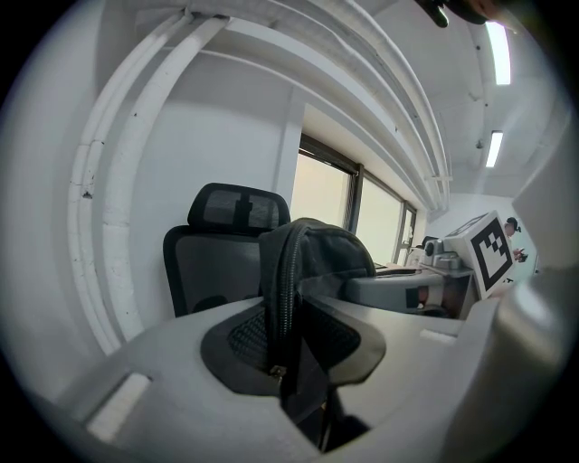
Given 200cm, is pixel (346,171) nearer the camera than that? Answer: Yep
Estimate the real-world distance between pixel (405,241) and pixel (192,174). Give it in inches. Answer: 144.4in
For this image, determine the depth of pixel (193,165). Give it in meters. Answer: 0.469m
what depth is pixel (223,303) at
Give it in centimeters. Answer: 43.4cm
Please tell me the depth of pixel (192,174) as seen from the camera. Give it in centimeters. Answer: 47.3cm
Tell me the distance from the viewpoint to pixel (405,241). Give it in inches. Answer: 99.0in
